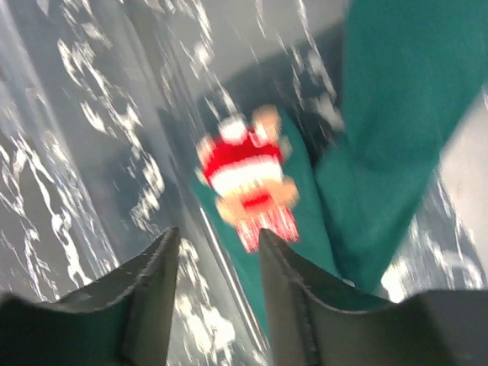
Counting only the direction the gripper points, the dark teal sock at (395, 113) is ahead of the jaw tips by 0.062 m.
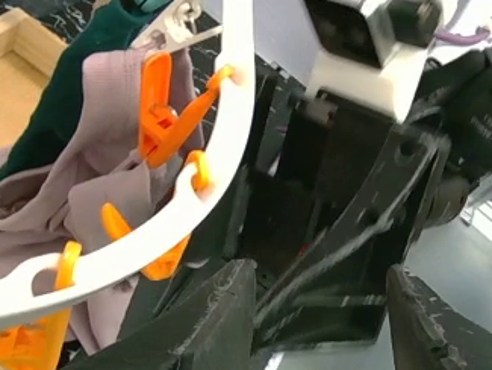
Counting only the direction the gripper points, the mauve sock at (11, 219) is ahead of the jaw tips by 0.195 m.
